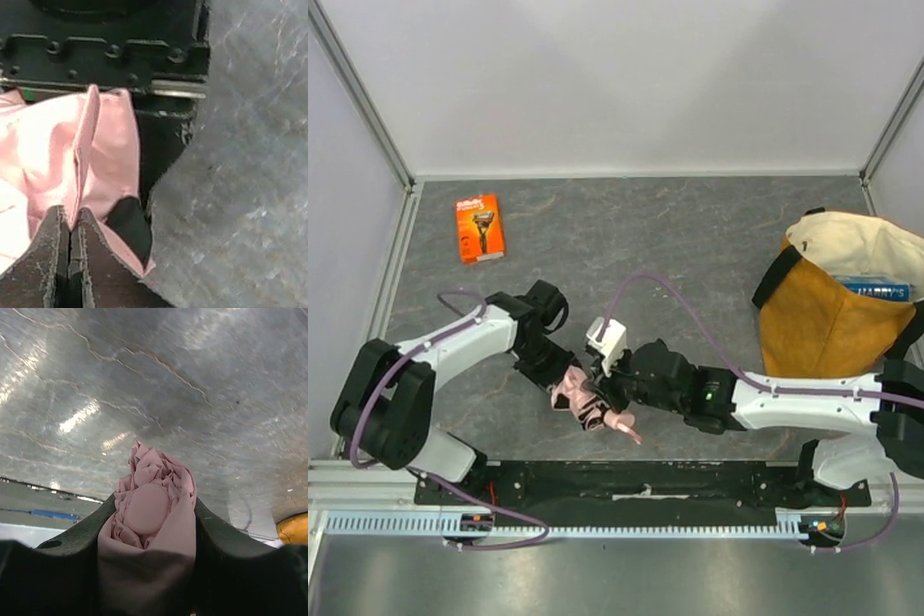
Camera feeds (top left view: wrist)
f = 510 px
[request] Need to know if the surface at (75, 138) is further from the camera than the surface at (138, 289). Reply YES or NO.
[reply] YES
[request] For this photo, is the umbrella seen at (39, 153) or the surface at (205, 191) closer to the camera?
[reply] umbrella seen at (39, 153)
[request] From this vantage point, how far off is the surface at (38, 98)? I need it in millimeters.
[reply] 173
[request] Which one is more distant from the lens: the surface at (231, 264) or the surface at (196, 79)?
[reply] surface at (231, 264)
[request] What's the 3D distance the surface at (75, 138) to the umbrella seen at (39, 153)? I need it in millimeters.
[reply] 13
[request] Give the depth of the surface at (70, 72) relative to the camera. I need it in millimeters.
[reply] 167
